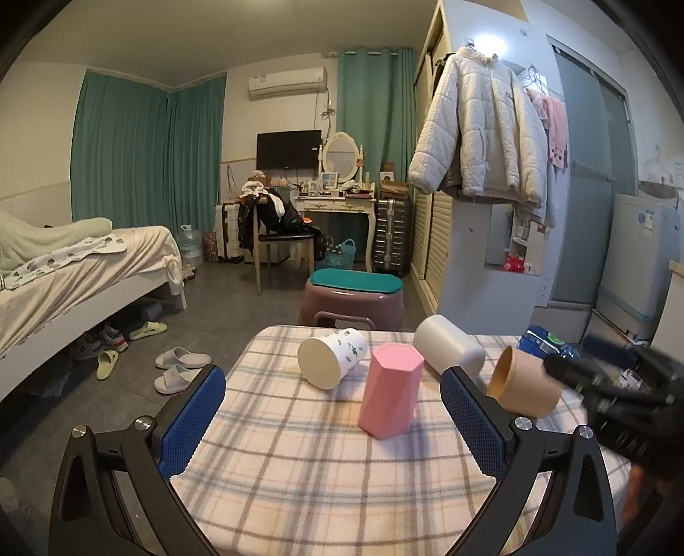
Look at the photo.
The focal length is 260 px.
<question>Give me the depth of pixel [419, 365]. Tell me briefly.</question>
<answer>Pixel [419, 365] sits 23.9 cm from the camera.</answer>
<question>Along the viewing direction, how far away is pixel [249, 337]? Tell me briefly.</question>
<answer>In camera coordinates, pixel [249, 337] has a depth of 140.8 cm.</answer>
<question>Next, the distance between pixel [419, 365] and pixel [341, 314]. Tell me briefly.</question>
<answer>The straight-line distance between pixel [419, 365] and pixel [341, 314] is 56.8 cm.</answer>
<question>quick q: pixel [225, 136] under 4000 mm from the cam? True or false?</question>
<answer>True</answer>
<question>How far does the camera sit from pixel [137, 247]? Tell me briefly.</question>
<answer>From the lens, pixel [137, 247] is about 117.3 cm away.</answer>
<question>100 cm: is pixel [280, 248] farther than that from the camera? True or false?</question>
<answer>True</answer>
